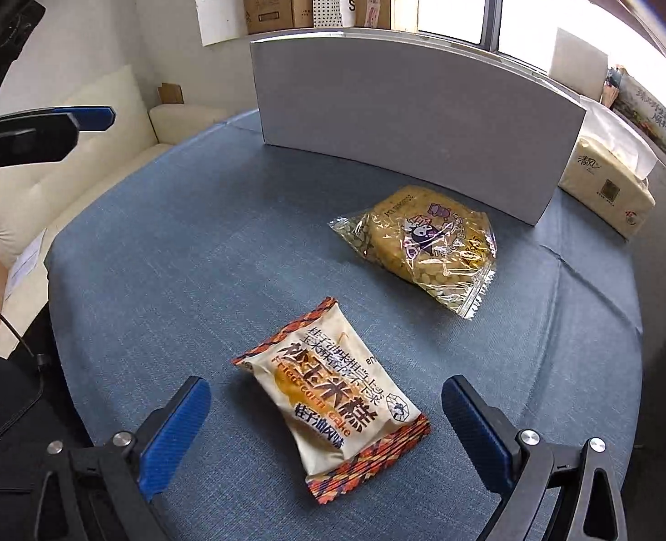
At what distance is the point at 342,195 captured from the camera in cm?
21.2

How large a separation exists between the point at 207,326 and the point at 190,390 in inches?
2.31

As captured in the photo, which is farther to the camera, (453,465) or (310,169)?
(310,169)

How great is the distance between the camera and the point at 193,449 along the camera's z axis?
98mm

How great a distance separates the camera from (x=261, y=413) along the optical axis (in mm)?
112

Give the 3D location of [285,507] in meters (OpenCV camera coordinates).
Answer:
(-0.019, 0.098, 0.085)

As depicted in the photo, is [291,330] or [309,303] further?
[309,303]

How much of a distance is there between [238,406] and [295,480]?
44 mm

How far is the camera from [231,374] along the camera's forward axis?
0.407 ft

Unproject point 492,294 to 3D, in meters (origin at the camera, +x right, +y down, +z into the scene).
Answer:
(0.099, 0.012, 0.153)

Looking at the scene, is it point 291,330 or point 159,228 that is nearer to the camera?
point 291,330

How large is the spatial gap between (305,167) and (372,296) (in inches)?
5.79

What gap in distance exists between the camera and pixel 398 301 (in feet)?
0.493

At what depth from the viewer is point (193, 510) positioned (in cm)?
7.9

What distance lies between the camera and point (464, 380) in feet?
0.306

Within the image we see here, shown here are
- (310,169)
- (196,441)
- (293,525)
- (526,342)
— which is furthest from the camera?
(310,169)

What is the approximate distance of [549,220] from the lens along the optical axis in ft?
0.678

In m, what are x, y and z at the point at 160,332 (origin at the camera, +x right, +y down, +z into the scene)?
(-0.101, 0.034, 0.138)

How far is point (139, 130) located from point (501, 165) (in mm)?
1350

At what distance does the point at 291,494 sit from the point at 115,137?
52.96 inches

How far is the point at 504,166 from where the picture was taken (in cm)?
18.0

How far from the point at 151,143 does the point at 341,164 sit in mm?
1234

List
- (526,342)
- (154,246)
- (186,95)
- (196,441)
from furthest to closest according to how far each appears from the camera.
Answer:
1. (186,95)
2. (154,246)
3. (526,342)
4. (196,441)
